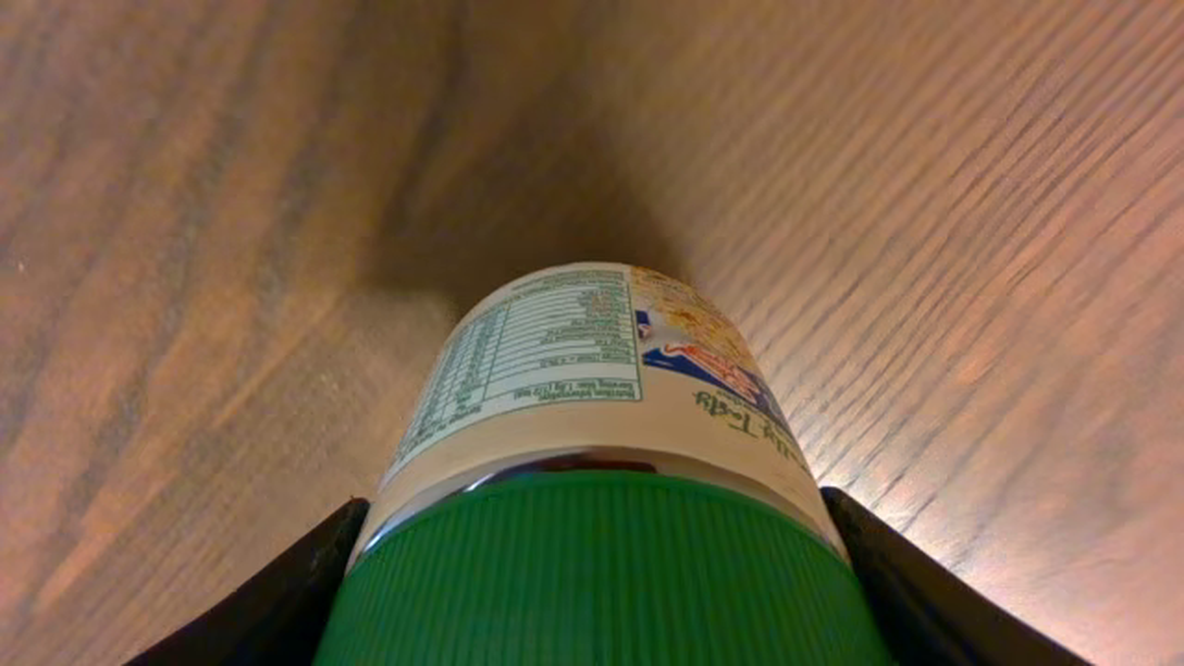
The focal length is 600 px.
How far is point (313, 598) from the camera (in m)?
0.066
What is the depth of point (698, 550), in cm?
5.7
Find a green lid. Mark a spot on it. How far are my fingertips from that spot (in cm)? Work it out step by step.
Where the fingertips would meet: pixel (585, 550), depth ≈ 9.5 cm
Green lid: pixel (574, 567), depth ≈ 5.5 cm
Forward = object depth - fingertip depth = 5.5 - 9.5 = -4.0 cm
Right of the fingertips ≈ -0.1 cm
Down from the fingertips ≈ -1.3 cm
Straight-line distance = √(forward² + right² + down²) = √((-4.0)² + (-0.1)² + (-1.3)²) = 4.2 cm
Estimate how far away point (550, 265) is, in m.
0.142
